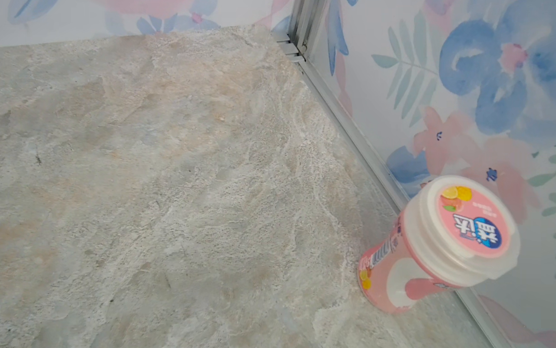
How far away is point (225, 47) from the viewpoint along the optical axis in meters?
0.43

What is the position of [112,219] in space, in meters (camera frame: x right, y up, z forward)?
(-0.143, -0.037, 0.256)

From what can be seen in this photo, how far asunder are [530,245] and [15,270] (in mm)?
440

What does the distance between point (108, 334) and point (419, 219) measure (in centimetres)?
22.7

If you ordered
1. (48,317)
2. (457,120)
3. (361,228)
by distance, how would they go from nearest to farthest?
(48,317), (361,228), (457,120)

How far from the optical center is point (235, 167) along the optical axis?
316mm

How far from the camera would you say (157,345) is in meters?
0.21

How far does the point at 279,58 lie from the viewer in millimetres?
441

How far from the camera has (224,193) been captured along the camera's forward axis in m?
0.30

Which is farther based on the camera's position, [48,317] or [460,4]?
[460,4]

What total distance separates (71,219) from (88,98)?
13.8cm

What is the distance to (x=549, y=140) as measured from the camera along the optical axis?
267mm

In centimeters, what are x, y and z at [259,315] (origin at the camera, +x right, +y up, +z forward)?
(-1.6, -10.7, 23.6)

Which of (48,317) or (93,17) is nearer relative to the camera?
(48,317)

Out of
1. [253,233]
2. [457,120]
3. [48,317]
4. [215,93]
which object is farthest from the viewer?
[215,93]

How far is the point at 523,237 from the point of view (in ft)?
0.96

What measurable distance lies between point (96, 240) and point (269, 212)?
150 millimetres

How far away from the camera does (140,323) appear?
21.4 cm

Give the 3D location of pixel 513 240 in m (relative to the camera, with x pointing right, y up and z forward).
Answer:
(0.148, -0.040, 0.193)

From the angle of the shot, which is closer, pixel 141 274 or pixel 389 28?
pixel 141 274

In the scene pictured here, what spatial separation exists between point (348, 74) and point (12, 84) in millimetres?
407

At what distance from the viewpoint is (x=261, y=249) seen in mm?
270

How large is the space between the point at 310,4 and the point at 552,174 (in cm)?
36.2
